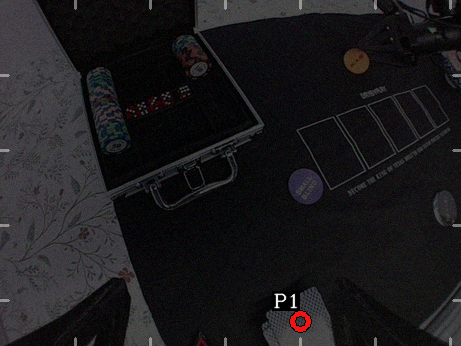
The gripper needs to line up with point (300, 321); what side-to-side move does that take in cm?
7.5 to the right
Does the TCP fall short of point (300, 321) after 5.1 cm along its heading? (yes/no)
Yes.
